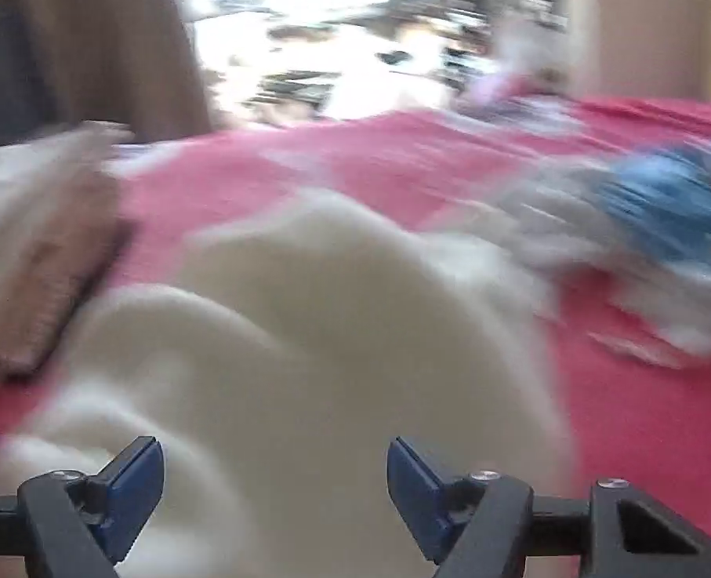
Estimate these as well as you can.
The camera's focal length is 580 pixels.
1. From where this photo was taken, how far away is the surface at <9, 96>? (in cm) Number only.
144.5
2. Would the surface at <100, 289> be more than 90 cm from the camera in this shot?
No.
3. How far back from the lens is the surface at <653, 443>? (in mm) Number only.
355
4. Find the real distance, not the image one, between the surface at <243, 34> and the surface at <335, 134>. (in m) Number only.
2.213
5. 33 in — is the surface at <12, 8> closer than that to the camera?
No.
